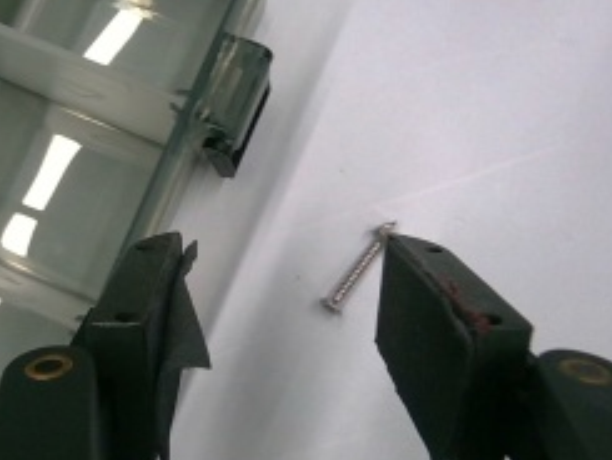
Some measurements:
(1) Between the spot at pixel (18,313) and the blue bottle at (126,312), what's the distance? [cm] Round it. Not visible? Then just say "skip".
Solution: skip
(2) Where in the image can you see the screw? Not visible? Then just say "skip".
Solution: (355,271)
